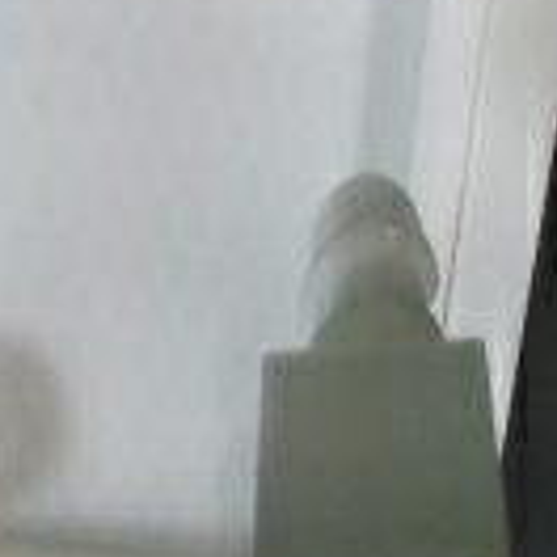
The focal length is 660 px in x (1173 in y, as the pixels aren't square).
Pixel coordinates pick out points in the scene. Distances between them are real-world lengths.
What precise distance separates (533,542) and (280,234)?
110 millimetres

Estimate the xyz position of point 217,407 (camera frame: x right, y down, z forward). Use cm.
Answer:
(-1.9, 2.2, 20.4)

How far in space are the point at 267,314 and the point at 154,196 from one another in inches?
1.47

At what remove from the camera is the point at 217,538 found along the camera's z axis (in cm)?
21.6

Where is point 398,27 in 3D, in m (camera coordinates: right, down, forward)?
(0.032, -0.038, 0.177)

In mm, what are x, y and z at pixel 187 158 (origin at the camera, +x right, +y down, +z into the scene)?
(-24, -18, 184)

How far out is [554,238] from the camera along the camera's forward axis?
0.195m

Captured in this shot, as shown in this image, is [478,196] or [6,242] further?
[6,242]

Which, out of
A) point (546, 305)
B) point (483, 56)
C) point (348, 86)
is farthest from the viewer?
point (546, 305)

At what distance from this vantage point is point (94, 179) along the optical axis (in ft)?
0.607

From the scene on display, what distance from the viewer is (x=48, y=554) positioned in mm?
212

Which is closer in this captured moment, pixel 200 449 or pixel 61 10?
pixel 61 10

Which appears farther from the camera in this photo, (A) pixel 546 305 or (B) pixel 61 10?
(A) pixel 546 305

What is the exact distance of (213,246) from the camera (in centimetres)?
19.1

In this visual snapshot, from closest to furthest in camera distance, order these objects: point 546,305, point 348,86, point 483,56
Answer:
point 483,56 → point 348,86 → point 546,305

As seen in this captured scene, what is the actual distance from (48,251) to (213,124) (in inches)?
1.97

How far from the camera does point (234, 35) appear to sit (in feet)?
0.580

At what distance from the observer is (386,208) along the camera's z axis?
0.325 ft

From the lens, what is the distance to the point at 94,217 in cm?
18.8

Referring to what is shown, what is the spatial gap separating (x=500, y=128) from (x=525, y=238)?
0.018 meters

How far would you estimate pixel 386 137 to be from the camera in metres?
0.184

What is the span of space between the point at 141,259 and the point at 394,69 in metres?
0.076
